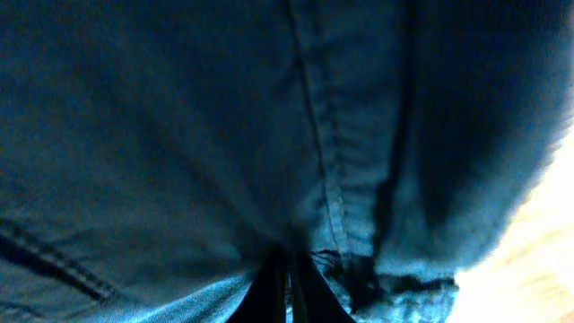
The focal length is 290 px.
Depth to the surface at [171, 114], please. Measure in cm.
Maybe 7.4 centimetres.

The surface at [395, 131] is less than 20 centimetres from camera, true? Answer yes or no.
Yes.

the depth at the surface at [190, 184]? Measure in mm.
Looks like 87 millimetres.

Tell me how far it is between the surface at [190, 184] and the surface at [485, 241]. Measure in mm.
roughly 121 millimetres

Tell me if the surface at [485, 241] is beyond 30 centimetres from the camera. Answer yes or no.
No.

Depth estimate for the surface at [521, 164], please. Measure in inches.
It's roughly 3.9 inches from the lens.

